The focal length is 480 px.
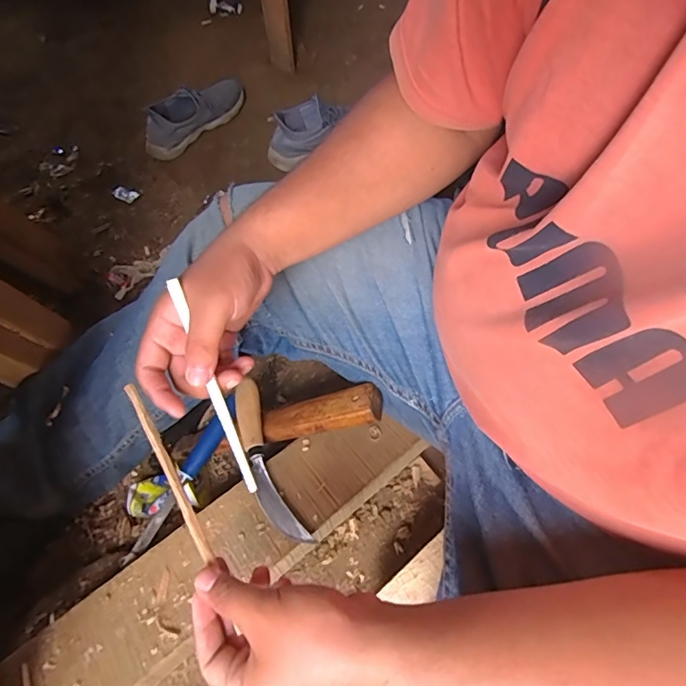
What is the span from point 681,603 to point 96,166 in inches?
47.08

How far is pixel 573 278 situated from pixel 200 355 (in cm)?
24.8

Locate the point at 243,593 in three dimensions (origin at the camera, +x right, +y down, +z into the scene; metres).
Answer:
(-0.068, 0.167, 0.341)

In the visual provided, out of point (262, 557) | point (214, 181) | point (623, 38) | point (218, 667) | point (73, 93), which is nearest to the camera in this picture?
point (623, 38)

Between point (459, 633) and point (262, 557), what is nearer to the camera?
point (459, 633)

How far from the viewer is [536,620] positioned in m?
0.30

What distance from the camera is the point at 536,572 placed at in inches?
14.19

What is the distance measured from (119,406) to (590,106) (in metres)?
0.54

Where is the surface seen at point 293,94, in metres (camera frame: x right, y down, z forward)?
(-0.127, -0.631, 1.161)

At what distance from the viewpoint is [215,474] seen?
0.62 m

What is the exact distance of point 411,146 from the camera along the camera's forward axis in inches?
15.62

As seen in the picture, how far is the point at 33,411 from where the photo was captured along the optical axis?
571 mm

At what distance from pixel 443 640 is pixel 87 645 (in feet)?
1.13

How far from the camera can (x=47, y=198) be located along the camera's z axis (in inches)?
38.43

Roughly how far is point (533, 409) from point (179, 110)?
1.02m

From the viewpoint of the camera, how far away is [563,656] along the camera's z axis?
276 mm

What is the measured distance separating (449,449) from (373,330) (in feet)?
0.45

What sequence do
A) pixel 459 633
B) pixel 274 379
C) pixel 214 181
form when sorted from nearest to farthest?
pixel 459 633 < pixel 274 379 < pixel 214 181

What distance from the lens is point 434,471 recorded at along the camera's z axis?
2.094 ft

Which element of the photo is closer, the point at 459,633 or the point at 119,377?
the point at 459,633

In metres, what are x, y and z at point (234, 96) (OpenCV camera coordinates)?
(-0.261, -0.595, 1.098)

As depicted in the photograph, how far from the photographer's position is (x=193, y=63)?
1.34 meters
